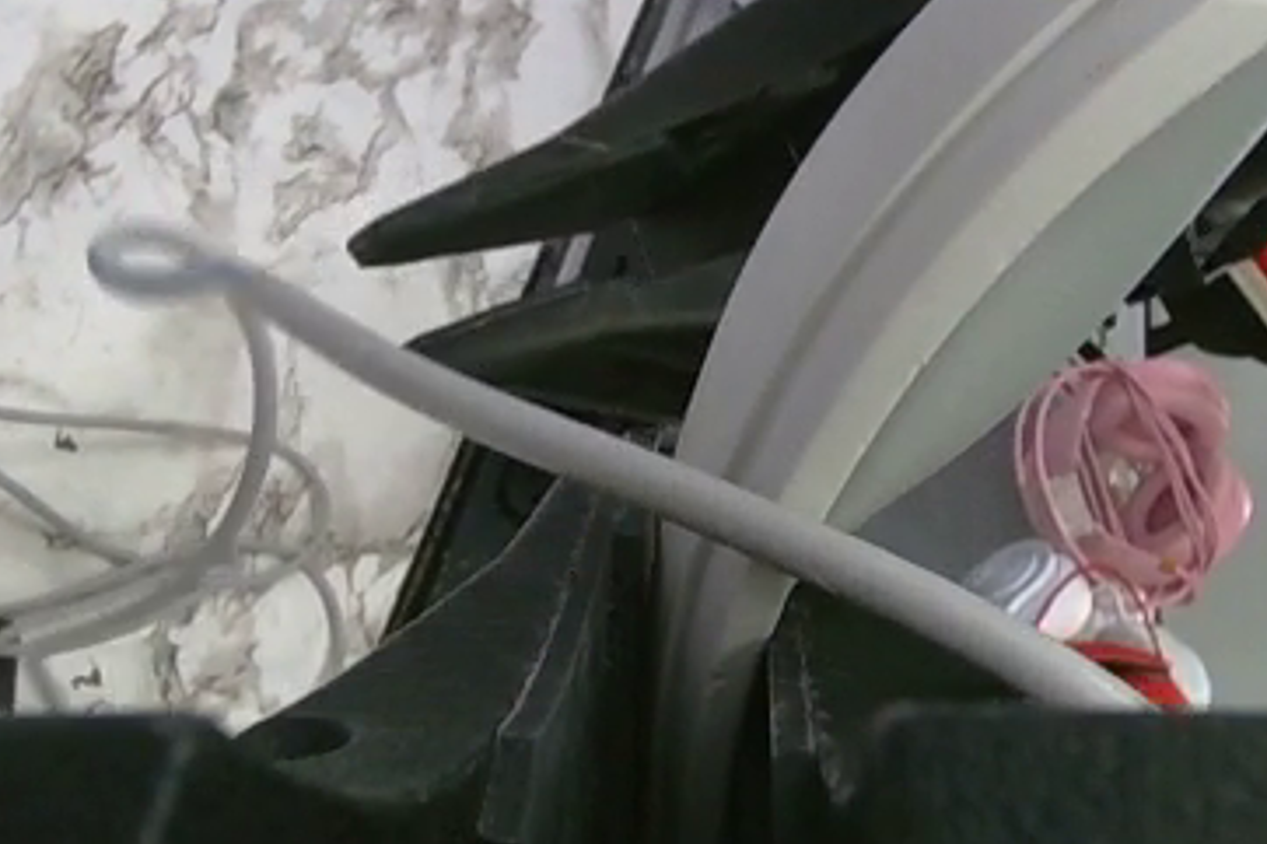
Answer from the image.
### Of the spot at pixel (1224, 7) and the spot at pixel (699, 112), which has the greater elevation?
Of the spot at pixel (1224, 7) and the spot at pixel (699, 112), the spot at pixel (1224, 7) is higher.

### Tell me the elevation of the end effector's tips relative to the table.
The tool tip's height over the table is 36.2 centimetres.

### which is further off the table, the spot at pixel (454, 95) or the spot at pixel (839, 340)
The one that's higher is the spot at pixel (839, 340).

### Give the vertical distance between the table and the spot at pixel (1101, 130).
Measured up from the table, the spot at pixel (1101, 130) is at 42.7 centimetres.

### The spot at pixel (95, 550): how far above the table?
Relative to the table, the height of the spot at pixel (95, 550) is 0.0 centimetres.

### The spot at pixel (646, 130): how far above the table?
Measured up from the table, the spot at pixel (646, 130) is at 30.1 centimetres.

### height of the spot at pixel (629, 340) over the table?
The spot at pixel (629, 340) is 28.9 centimetres above the table.

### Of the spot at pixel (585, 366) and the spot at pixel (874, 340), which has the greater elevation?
Of the spot at pixel (585, 366) and the spot at pixel (874, 340), the spot at pixel (874, 340) is higher.

